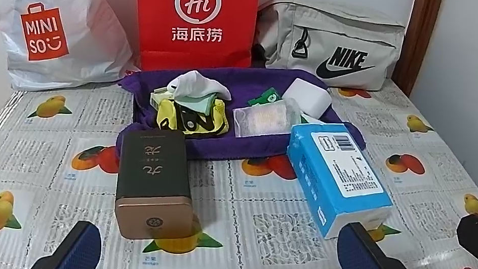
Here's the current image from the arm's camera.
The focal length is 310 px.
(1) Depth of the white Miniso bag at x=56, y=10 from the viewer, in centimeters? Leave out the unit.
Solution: 42.7
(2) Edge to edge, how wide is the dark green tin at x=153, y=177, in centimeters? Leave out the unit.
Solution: 7.8
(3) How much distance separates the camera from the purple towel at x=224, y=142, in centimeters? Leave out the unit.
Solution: 42.3
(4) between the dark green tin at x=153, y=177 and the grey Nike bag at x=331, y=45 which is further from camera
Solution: grey Nike bag
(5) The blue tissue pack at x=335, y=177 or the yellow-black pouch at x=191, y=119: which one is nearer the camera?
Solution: blue tissue pack
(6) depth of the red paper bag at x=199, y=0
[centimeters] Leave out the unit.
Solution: 53.0
